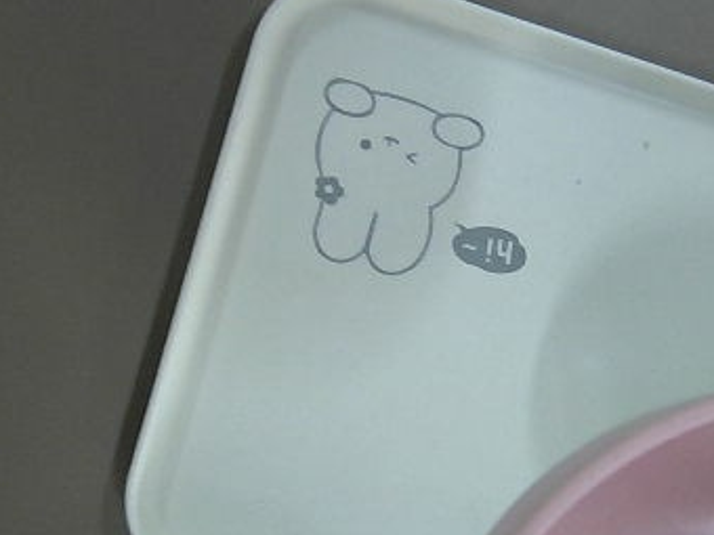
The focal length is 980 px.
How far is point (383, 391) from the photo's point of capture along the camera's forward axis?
1.137 feet

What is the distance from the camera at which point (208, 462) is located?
335mm

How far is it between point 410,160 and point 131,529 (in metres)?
0.16

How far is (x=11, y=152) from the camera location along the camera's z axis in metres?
0.32

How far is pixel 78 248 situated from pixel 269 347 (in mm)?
72

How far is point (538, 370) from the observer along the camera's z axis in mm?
358

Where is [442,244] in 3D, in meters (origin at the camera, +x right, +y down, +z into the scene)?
(0.030, -0.008, 0.349)

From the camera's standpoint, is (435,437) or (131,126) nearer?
(131,126)

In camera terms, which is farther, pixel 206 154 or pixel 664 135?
pixel 664 135

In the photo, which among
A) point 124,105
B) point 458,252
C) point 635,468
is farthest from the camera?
point 458,252

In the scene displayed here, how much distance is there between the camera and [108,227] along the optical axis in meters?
0.33

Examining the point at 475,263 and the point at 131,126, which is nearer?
the point at 131,126

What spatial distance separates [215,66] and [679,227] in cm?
18.0

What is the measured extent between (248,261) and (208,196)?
2.6 cm

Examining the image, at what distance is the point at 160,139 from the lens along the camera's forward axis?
329 mm

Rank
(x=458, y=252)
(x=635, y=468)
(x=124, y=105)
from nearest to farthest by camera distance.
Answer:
(x=635, y=468) < (x=124, y=105) < (x=458, y=252)

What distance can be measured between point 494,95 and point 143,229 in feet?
0.43

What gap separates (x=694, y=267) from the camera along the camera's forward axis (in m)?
0.37

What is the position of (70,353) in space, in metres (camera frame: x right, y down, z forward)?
(-0.096, 0.029, 0.326)

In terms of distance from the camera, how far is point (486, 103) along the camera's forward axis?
1.146 ft

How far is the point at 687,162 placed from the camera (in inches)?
14.37

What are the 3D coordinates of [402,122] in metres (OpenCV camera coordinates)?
(0.016, -0.051, 0.344)
